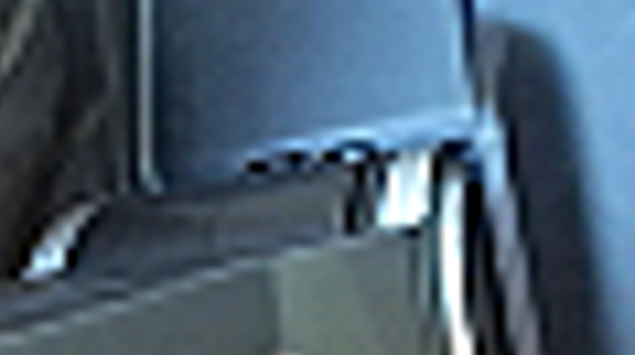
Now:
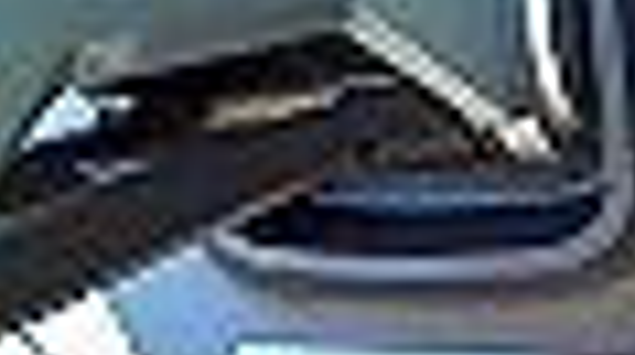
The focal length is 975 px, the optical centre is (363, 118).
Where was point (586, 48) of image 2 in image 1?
[507, 351]
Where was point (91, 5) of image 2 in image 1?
out of view
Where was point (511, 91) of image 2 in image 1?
out of view
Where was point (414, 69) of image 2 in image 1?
out of view
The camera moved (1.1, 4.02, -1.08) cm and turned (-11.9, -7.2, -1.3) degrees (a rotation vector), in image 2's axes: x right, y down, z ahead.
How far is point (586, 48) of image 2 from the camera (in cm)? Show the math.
Match in image 1: (507, 351)
Lens distortion: small
With the camera's turn undone = (507, 351) rotated by (11.9, 7.2, 1.3) degrees = (627, 152)
Shift in y = 152 - 48 = 104 px
Pixels from centre = 152 - 118 = 34 px
Depth = (focal length * move down - pixels from centre * move ahead) / shift = (975 * 4.02 - 34 * (-1.08)) / 104 = (3919.5 - (-36.72)) / 104 = 3956.22 / 104 = 38.0 cm
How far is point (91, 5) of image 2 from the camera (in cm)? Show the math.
Match in image 1: out of view, so can't triangulate
Estimated depth ~ 18.6 cm
